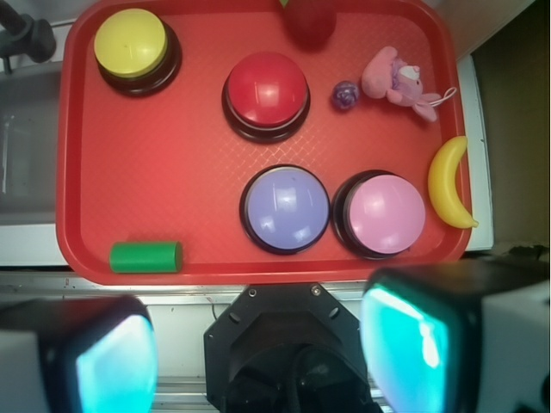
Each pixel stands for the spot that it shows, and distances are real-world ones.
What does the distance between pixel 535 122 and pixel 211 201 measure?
32.4 cm

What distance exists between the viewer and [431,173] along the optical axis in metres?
0.275

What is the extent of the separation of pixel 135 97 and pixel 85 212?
0.128 meters

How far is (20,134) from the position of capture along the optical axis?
0.931 ft

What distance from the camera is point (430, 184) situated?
27.7cm

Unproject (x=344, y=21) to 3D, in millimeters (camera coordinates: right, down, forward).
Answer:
(90, -206, 296)

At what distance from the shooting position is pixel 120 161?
28.4 centimetres

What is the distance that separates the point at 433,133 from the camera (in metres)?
0.291

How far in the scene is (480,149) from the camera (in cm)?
30.3

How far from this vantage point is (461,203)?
10.53 inches

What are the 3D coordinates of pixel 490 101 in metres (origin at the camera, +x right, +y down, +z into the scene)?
(0.256, -0.122, 0.295)

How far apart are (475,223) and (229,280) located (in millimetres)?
245

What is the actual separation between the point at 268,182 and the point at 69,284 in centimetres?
22.8

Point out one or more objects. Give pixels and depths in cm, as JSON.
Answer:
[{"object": "blue button", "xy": [285, 208], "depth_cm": 24.7}, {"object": "red plush fruit", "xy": [311, 20], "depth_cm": 25.8}, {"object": "red tray", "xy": [171, 171], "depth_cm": 28.6}, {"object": "red button", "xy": [265, 89], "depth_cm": 25.1}, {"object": "yellow button", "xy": [129, 40], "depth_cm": 26.3}]

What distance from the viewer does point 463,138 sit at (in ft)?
0.886
